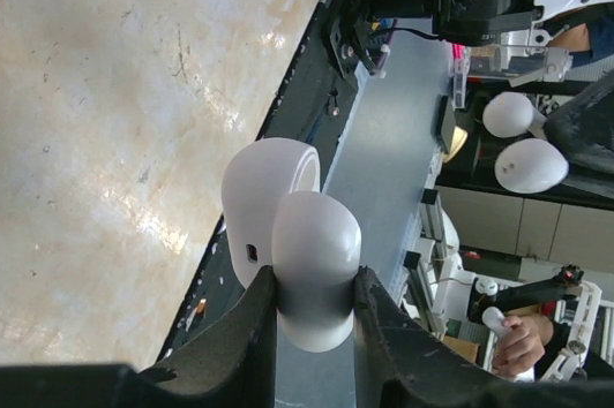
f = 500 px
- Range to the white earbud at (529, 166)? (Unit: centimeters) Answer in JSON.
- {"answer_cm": 12.8}
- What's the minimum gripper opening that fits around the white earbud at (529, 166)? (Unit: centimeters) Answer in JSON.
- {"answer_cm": 1.9}
